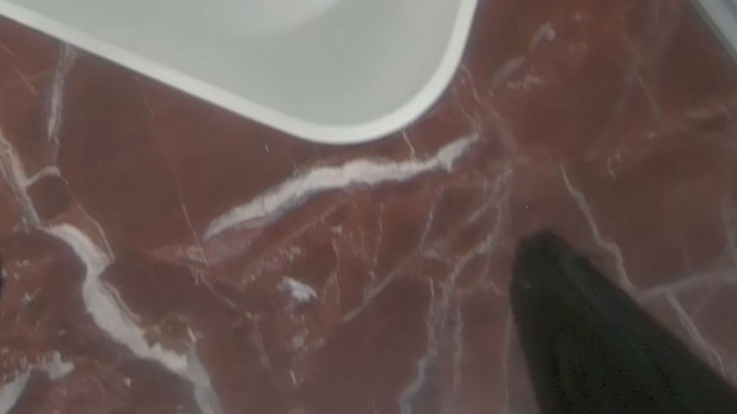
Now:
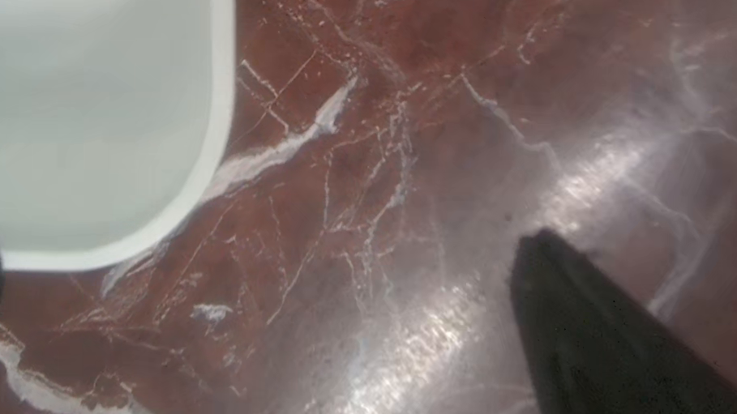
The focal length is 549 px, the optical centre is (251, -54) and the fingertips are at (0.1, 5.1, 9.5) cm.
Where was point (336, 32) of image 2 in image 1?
[472, 93]
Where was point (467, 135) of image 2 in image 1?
[554, 215]
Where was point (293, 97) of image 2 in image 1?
[424, 129]
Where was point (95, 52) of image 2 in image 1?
[279, 35]
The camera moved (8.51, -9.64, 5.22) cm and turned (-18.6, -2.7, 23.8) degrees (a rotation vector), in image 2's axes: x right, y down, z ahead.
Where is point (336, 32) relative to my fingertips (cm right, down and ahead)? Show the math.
Match in image 1: (472, 93)
Lens distortion: small
Without the rotation = (472, 93) rotated by (18.6, 2.7, -23.8) degrees = (505, -190)
Shift in y = -190 − 32 = -222 px
Pixels from centre = -190 − (-54) = -136 px
Depth = (focal length × move down − pixels from centre × move ahead) ÷ shift = (549 × (-9.64) − (-136) × 5.22) ÷ (-222) = (-5292.36 − (-709.92)) ÷ (-222) = -4582.44 ÷ (-222) = 20.6 cm
Right of the camera ≈ 3.2 cm
Down from the camera ≈ 3.0 cm
Offset = (right, down, depth) − fingertips = (3.2, 3.0, 20.6) − (0.1, 5.1, 9.5) = (3.1, -2.1, 11.1) cm
Would closing now pinch that exact spot? no
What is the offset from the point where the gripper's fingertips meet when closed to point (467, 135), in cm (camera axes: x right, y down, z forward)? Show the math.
Match in image 1: (554, 215)
Lens distortion: small
Without the rotation = (554, 215) rotated by (18.6, 2.7, -23.8) degrees = (613, -113)
Shift in y = -113 − 135 = -248 px
Pixels from centre = -113 − (-54) = -59 px
Depth = (focal length × move down − pixels from centre × move ahead) ÷ shift = (549 × (-9.64) − (-59) × 5.22) ÷ (-248) = (-5292.36 − (-307.98)) ÷ (-248) = -4984.38 ÷ (-248) = 20.1 cm
Right of the camera ≈ 7.9 cm
Down from the camera ≈ 6.5 cm
Offset = (right, down, depth) − fingertips = (7.9, 6.5, 20.1) − (0.1, 5.1, 9.5) = (7.8, 1.4, 10.6) cm
Would closing now pinch that exact spot? no
